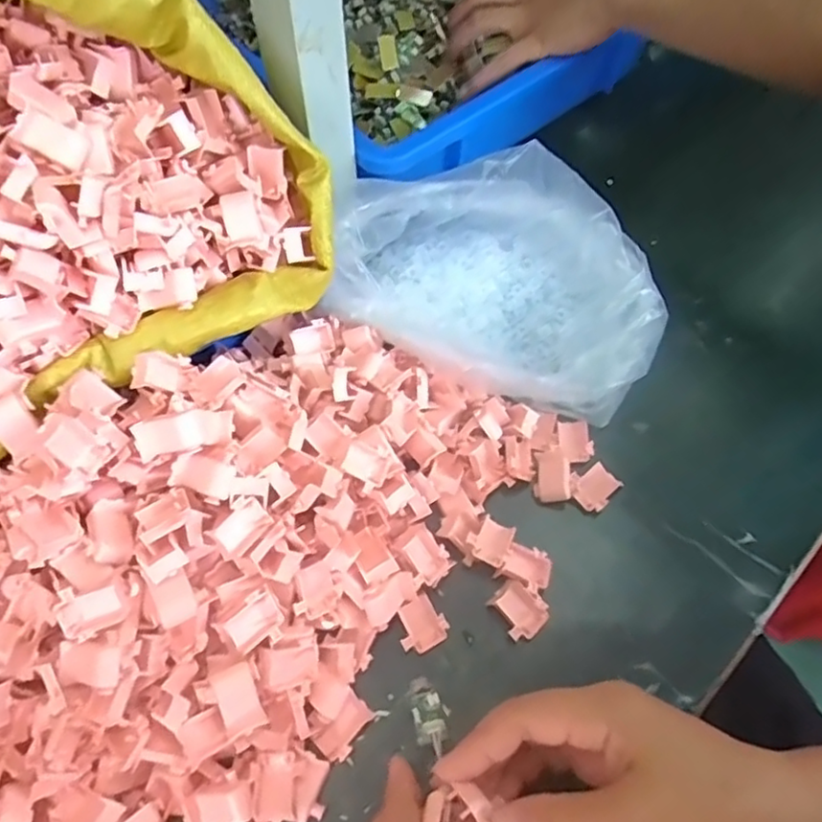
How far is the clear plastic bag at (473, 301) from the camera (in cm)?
46.0
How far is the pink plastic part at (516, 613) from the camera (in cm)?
39.1
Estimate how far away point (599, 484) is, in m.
0.423
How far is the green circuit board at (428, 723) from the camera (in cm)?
31.5
